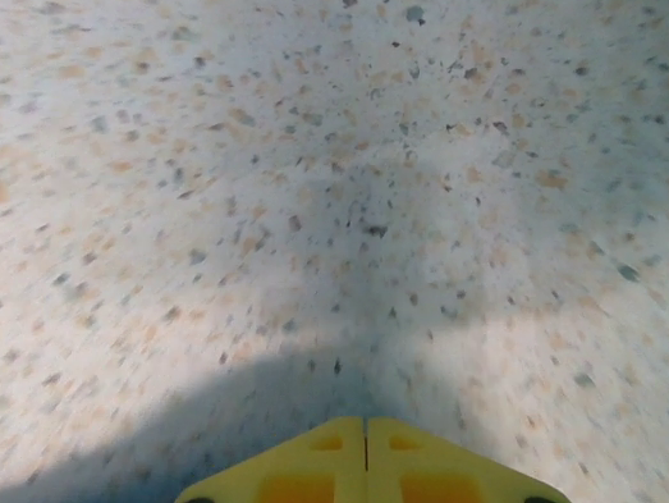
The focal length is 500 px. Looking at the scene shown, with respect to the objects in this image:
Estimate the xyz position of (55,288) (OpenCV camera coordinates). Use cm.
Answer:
(-6.4, 0.9, 11.7)

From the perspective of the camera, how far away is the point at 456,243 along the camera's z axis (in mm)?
110

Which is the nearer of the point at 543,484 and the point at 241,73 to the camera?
the point at 543,484

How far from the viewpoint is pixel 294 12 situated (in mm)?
107

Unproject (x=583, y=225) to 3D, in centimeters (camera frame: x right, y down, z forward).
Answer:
(5.5, -0.6, 10.8)

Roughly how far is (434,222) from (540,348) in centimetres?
3.8

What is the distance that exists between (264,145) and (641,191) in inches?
3.28

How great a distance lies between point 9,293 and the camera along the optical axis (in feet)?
0.388

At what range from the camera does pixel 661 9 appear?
102mm

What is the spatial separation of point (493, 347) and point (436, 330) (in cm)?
1.3

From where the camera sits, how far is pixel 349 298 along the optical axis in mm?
113

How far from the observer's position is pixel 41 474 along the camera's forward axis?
122mm

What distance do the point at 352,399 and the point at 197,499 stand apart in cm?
5.7

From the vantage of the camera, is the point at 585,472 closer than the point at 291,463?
No

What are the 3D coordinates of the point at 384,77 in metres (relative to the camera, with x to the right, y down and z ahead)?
(0.011, -0.037, 0.108)

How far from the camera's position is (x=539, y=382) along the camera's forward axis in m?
0.112

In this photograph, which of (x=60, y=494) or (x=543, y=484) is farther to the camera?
(x=60, y=494)

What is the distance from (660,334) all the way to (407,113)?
0.249 feet

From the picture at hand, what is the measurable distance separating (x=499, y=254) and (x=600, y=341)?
0.101ft

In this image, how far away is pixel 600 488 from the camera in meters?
0.113

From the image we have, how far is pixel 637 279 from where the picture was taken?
10.8 centimetres
